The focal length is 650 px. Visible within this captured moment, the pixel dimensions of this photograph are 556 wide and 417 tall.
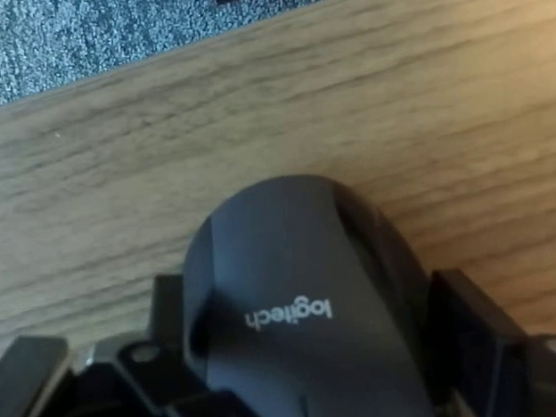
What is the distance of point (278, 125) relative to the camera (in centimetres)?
18.9

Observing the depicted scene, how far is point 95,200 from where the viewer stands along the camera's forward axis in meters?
0.195

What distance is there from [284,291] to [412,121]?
6.3cm

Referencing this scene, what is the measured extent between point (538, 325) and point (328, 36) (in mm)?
97

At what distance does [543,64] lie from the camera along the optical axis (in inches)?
7.15

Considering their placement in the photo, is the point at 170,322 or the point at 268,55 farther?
the point at 268,55

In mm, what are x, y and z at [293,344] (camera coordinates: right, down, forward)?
(3, 31, 148)

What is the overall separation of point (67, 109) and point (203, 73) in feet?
0.143

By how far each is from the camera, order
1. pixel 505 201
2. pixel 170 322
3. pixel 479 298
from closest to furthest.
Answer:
pixel 170 322 < pixel 479 298 < pixel 505 201

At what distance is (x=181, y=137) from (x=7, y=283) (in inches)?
2.88

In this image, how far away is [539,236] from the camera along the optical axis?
182 mm

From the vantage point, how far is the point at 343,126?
187mm

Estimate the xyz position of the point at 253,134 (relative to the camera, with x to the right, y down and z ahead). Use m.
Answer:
(-0.007, -0.021, 0.190)

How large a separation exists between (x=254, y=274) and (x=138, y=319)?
54mm

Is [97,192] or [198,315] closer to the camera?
[198,315]

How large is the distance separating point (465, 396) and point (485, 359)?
0.015 meters

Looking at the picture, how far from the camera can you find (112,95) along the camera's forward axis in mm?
193

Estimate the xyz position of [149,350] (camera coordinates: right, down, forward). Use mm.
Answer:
(-24, 27, 120)

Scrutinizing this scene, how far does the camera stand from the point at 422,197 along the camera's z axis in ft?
0.608

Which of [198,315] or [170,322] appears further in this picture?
[198,315]

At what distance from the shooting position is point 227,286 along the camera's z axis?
0.523ft

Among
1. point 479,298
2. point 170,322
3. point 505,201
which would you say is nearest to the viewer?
point 170,322

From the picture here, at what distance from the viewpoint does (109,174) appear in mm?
194
